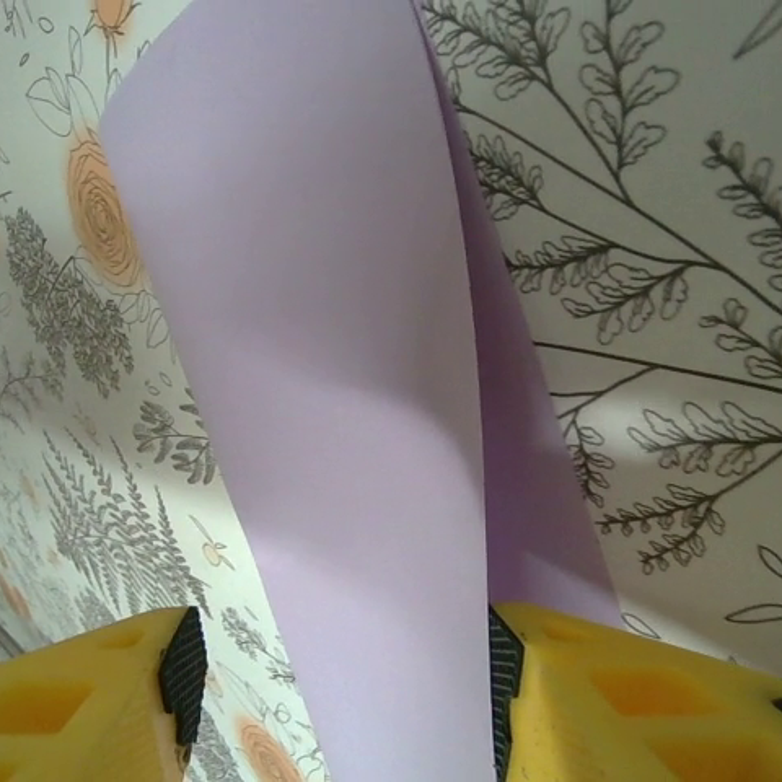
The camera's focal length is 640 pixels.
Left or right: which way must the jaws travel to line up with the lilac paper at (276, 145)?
Should be left.
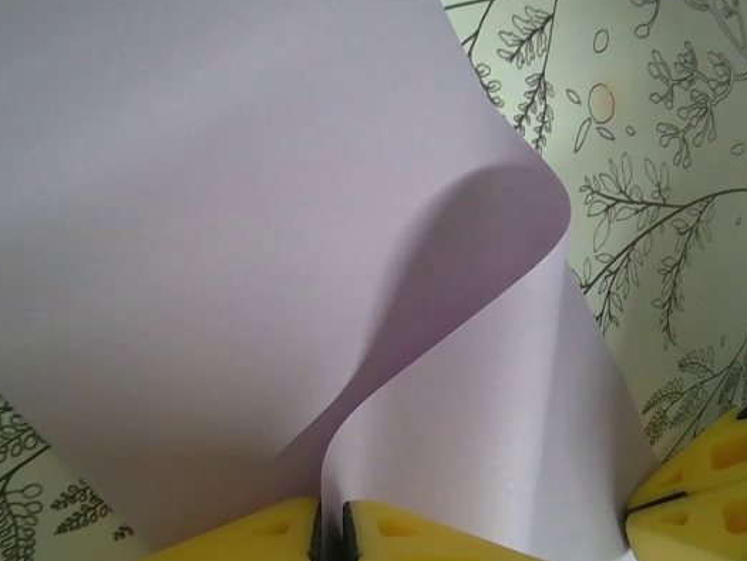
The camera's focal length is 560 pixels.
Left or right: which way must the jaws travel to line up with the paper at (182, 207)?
Should be left.
